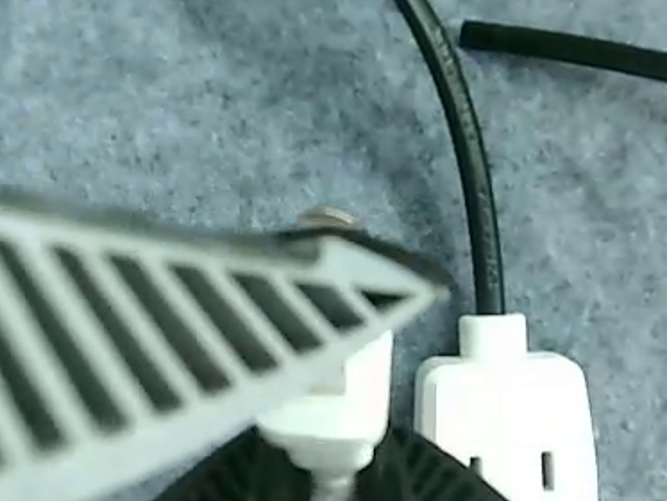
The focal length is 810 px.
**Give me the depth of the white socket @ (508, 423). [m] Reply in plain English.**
About 0.137 metres.

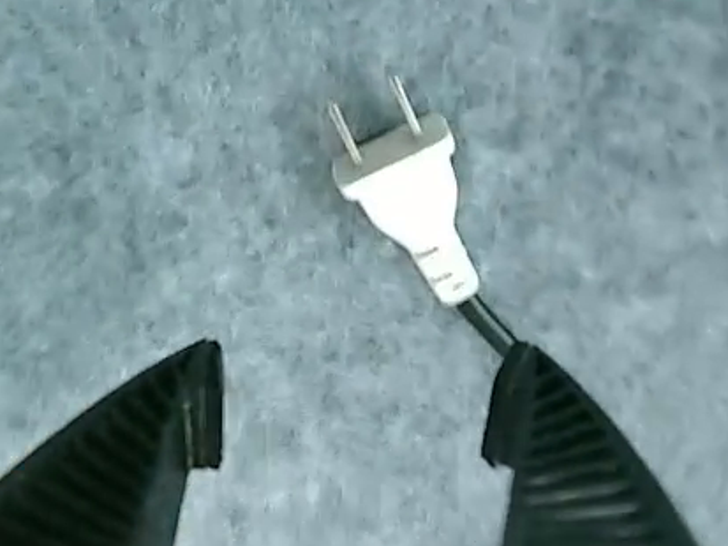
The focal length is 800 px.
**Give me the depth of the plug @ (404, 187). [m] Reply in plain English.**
About 0.178 metres.

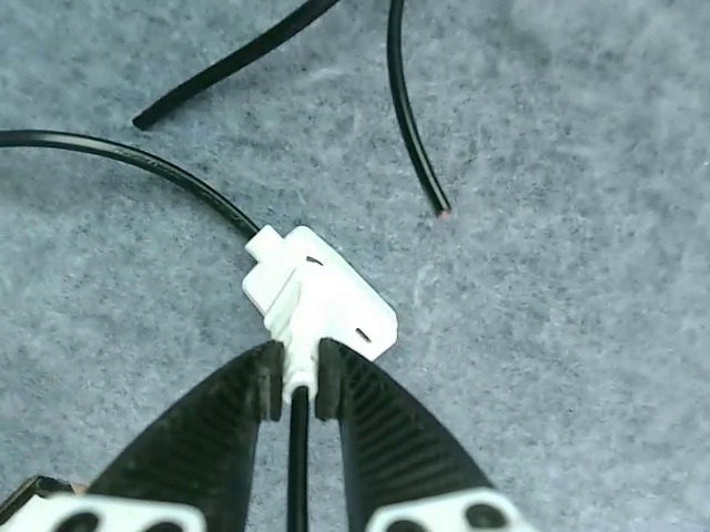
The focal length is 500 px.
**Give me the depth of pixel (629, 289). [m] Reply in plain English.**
About 0.178 metres.

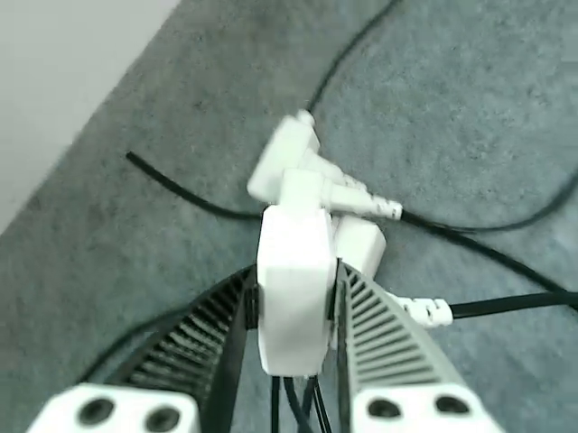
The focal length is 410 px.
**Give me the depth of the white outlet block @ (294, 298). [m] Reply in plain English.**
About 0.119 metres.

